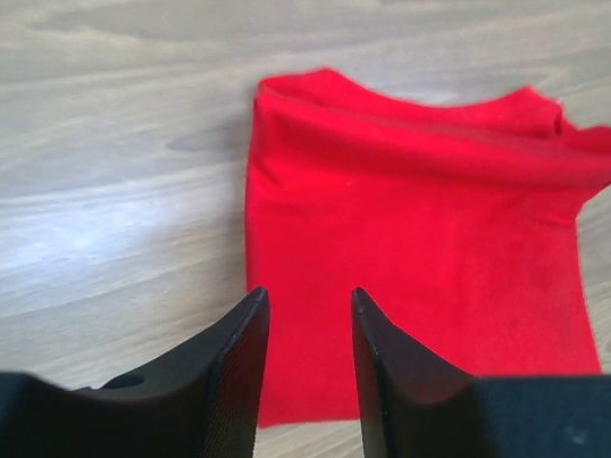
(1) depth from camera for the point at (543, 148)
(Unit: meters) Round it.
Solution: About 0.26 m from the camera.
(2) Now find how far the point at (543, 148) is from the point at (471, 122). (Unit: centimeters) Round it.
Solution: roughly 5 cm
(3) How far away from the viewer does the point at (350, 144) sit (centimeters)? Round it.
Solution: The point at (350, 144) sits about 23 cm away.
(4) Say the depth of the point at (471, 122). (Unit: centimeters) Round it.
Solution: I'd say 29 cm.
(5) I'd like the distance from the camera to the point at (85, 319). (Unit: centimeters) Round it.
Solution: 24 cm from the camera.
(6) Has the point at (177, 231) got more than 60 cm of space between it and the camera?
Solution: no
